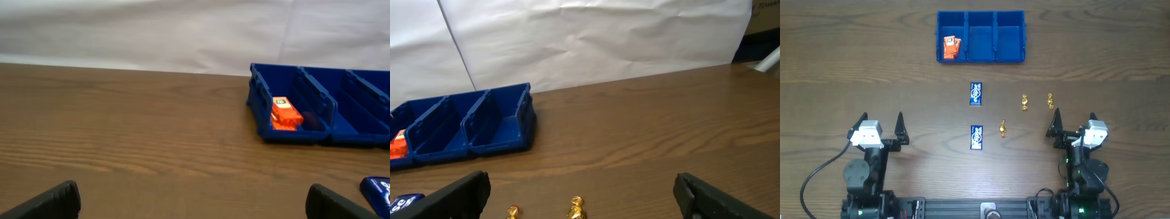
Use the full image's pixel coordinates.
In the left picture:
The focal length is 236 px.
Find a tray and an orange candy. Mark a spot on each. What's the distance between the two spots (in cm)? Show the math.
Tray: at (354, 136), depth: about 36.8 cm
Orange candy: at (285, 114), depth: about 38.6 cm
Offset in the image plane: about 10.7 cm
Depth offset = 38.6 - 36.8 = 1.8 cm
Distance = sqrt(offset in the image plane^2 + depth offset^2) = sqrt(10.7^2 + 1.8^2) = 10.9 cm
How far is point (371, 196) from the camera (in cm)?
29.2
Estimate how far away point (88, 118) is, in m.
0.424
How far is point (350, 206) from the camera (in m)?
0.073
